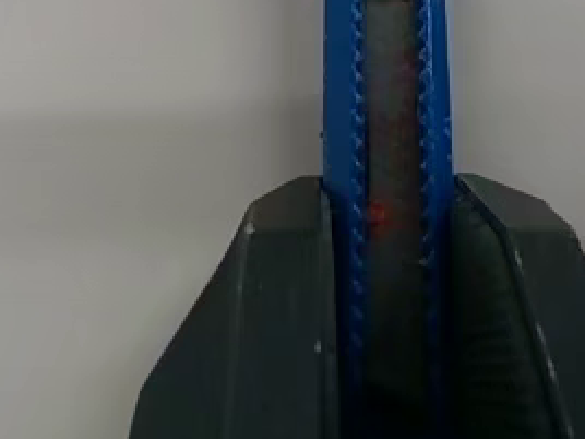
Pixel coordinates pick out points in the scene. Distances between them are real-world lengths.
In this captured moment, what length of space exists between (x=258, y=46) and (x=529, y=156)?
3.6 centimetres

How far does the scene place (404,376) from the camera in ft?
0.275

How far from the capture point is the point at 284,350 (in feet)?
0.217

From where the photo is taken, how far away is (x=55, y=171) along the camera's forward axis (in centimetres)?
10.9

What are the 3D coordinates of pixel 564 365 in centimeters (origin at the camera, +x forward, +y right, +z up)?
(6.4, 2.0, -1.1)

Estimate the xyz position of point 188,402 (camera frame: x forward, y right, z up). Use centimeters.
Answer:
(6.5, -0.8, -1.3)

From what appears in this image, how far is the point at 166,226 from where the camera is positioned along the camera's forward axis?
0.103 m

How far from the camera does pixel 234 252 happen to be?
0.075 metres

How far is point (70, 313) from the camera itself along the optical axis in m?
0.102

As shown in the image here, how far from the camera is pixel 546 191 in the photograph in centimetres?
9.7

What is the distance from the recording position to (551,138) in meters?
0.099

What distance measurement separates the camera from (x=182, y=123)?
10.8 cm

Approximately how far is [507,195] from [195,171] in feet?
0.128

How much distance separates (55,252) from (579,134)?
2.51 inches

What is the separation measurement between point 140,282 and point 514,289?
1.88 inches

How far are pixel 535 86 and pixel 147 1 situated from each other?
0.170ft

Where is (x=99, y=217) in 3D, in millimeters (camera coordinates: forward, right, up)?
(106, -23, 0)
